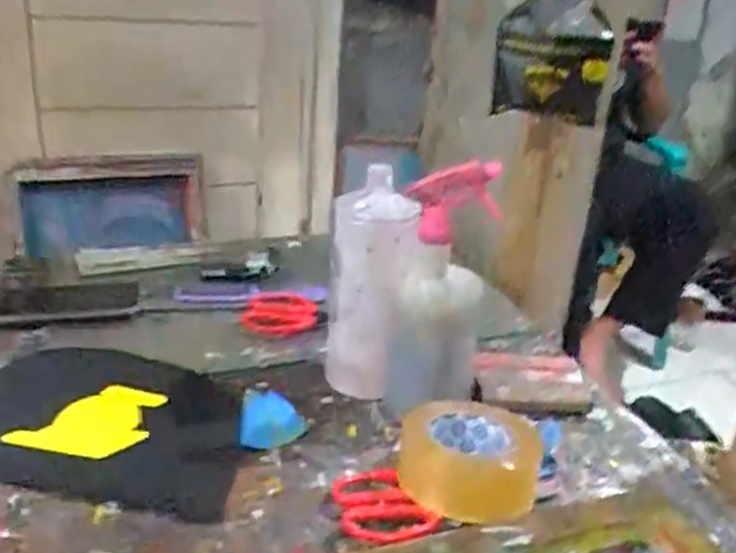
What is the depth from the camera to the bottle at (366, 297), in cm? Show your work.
Edges: (379, 164), (363, 400)
True size parallel to the image plane ~ 23.7 cm
Size in the image = sqrt((379 - 363)**2 + (400 - 164)**2) = 237 px
Focal length ~ 720 px
Depth = focal length * true size / size in the image = 720 * 23.7 / 237 = 72.0 cm
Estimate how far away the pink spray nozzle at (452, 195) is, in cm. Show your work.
Edges: (405, 194), (502, 163)
True size parallel to the image plane ~ 8.8 cm
Size in the image = sqrt((502 - 405)**2 + (194 - 163)**2) = 102 px
Depth = focal length * true size / size in the image = 720 * 8.8 / 102 = 62.1 cm
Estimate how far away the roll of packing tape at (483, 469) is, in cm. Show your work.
Edges: (398, 461), (542, 461)
True size parallel to the image plane ~ 12.3 cm
Size in the image = 542 - 398 = 144 px
Depth = focal length * true size / size in the image = 720 * 12.3 / 144 = 61.5 cm
